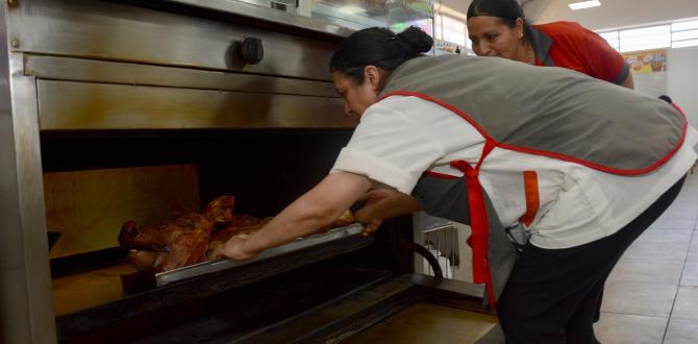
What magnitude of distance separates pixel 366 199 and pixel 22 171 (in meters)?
1.01

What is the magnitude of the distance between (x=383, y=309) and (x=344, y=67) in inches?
34.7

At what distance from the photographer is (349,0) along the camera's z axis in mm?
1775

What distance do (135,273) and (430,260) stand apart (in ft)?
3.40

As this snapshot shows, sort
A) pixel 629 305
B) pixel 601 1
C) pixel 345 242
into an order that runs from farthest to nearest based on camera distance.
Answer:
pixel 601 1 > pixel 629 305 > pixel 345 242

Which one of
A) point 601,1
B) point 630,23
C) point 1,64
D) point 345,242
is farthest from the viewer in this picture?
point 630,23

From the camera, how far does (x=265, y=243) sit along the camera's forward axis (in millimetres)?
1014

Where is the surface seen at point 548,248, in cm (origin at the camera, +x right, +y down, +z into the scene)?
(43, 16, 107)

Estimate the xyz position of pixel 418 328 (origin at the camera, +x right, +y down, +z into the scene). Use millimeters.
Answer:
(220, 497, 1594)

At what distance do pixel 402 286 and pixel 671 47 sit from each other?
1405cm

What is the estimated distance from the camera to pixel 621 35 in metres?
13.1

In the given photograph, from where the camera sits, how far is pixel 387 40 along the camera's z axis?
3.90ft

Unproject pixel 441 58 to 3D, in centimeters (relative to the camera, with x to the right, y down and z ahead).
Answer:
(21, -25, 112)

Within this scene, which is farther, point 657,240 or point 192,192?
point 657,240

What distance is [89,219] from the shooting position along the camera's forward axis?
1.56 m

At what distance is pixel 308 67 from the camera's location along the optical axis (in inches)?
50.0

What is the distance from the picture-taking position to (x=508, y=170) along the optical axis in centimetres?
104

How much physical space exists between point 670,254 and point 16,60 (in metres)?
4.66

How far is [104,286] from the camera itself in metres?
1.27

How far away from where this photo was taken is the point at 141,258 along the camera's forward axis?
1189mm

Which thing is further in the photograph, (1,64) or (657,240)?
(657,240)

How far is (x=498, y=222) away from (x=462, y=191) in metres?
0.10

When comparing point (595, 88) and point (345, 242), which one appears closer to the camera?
point (595, 88)
